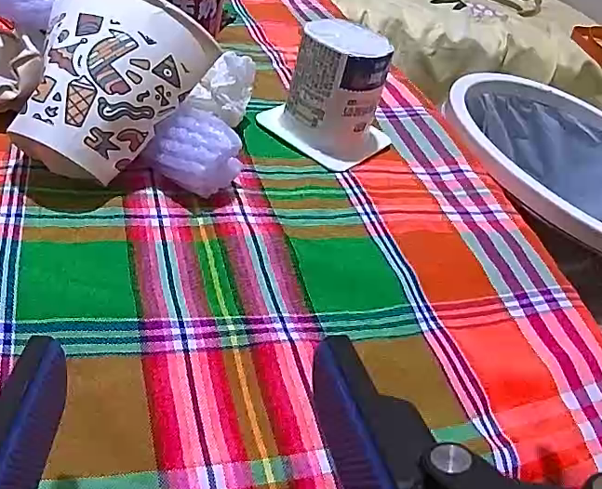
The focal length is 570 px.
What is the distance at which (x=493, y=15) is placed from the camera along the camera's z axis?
3.190ft

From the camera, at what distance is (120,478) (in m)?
0.145

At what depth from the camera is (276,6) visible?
0.481 meters

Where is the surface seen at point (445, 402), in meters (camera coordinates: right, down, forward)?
(0.053, 0.056, 0.197)

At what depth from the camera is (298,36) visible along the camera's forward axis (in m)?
0.427

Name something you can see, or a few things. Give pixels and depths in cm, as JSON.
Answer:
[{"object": "patterned paper cup", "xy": [111, 84], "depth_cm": 21.2}, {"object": "plaid tablecloth", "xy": [51, 272], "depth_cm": 19.3}, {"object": "upturned yogurt cup", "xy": [336, 86], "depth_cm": 28.0}]

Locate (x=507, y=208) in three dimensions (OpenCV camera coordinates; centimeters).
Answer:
(11.8, -1.8, 31.1)

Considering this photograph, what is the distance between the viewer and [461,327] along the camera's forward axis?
22.9 centimetres

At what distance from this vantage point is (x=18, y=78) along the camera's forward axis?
237 millimetres

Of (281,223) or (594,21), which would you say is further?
(594,21)

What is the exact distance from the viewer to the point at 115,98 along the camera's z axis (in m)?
0.213

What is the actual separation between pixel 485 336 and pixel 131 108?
0.564 ft

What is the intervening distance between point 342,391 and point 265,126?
226mm

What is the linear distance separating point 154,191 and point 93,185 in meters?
0.027

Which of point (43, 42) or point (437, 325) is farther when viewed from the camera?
point (43, 42)

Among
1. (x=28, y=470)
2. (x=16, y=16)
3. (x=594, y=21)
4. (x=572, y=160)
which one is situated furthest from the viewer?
(x=594, y=21)

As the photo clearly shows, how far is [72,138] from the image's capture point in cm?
20.6

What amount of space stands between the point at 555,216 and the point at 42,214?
0.911 ft
